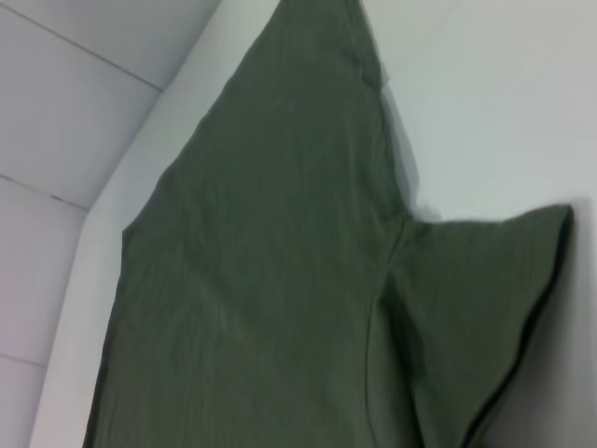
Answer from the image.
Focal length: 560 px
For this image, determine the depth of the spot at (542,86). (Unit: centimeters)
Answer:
27.4
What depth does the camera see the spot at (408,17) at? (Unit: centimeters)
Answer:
40.6
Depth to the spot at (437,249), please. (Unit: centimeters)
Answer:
28.8
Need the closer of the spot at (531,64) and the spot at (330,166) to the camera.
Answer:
spot at (531,64)
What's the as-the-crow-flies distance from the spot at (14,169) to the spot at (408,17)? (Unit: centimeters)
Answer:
102.9
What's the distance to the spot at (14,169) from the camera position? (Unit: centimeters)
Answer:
118.3
